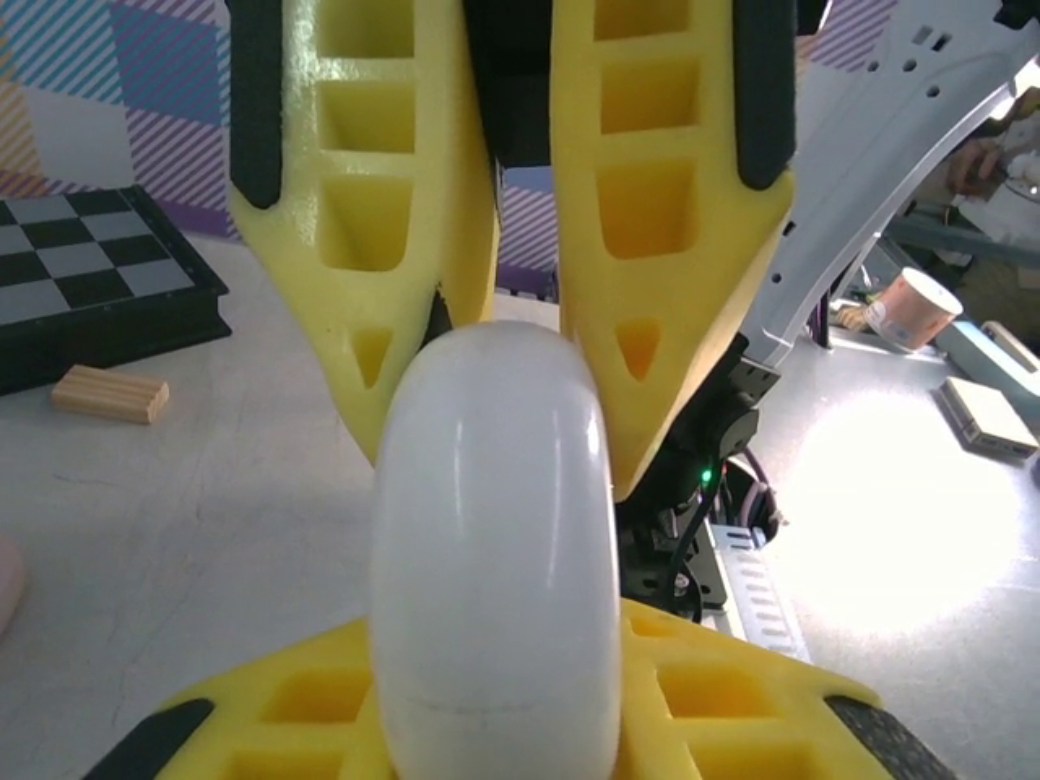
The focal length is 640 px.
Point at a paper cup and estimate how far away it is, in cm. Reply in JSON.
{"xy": [910, 306], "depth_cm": 69.3}
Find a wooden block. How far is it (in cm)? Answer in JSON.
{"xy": [111, 394], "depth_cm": 40.8}
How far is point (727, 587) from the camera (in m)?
0.422
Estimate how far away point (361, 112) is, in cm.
7.4
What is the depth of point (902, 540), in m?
0.499
